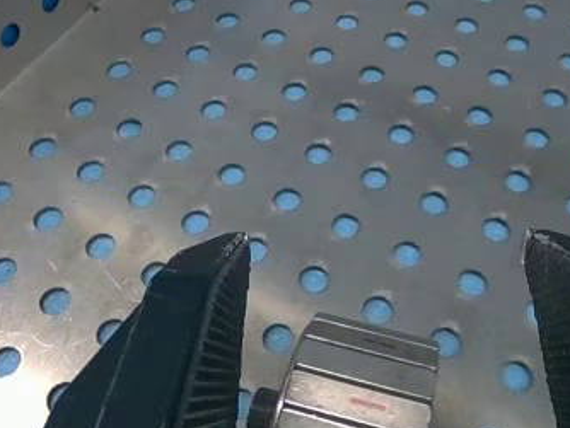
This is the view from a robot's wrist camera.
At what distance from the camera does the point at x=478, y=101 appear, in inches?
7 inches
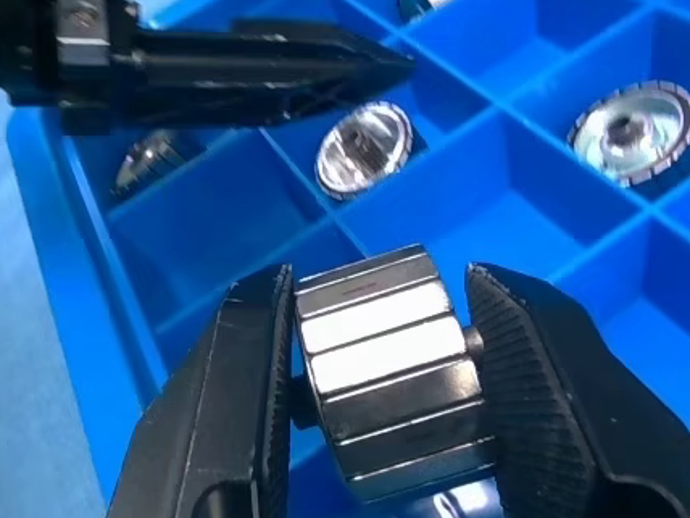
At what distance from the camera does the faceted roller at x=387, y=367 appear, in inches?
4 inches
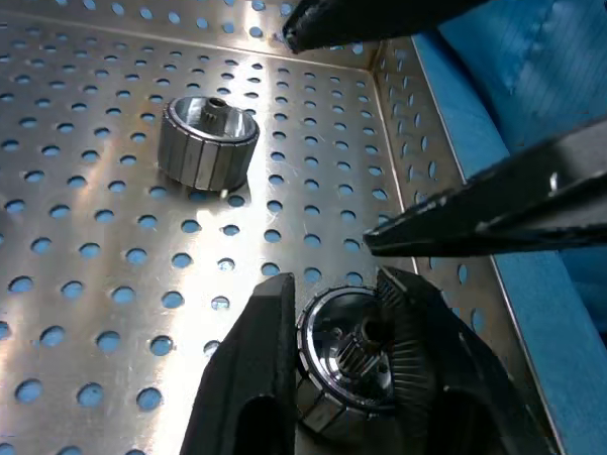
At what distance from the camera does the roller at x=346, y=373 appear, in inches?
4 inches
